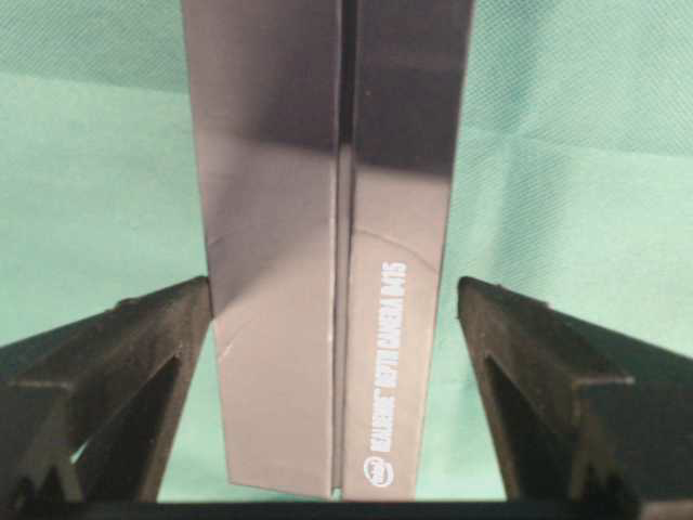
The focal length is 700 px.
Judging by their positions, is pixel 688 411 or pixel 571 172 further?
pixel 571 172

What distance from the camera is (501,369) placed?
13.3 cm

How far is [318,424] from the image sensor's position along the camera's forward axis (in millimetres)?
168

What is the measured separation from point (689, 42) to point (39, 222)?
0.716ft

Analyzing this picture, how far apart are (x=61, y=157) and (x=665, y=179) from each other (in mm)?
197

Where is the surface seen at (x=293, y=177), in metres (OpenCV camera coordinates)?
(-0.009, -0.018, 0.135)

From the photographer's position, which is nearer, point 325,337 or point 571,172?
point 325,337

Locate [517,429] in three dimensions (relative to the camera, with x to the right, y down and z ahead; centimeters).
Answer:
(3.2, 2.9, 12.7)

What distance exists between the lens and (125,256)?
0.837 feet

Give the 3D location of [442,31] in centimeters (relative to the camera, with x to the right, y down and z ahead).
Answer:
(1.7, -4.0, 11.8)

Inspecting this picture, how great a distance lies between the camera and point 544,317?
121mm

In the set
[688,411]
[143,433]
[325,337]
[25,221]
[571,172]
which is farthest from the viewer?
[25,221]

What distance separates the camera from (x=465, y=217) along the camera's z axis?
0.236 meters

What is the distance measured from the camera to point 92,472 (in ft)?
0.388

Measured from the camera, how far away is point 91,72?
21.8 centimetres

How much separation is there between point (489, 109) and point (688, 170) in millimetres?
65

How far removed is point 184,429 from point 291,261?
0.183 m

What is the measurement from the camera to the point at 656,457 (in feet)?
0.256

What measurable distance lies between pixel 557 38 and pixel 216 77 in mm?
117

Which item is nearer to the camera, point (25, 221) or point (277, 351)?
point (277, 351)

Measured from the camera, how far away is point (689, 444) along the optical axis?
0.079m

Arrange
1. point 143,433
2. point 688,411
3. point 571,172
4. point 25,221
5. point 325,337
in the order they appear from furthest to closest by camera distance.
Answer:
1. point 25,221
2. point 571,172
3. point 325,337
4. point 143,433
5. point 688,411
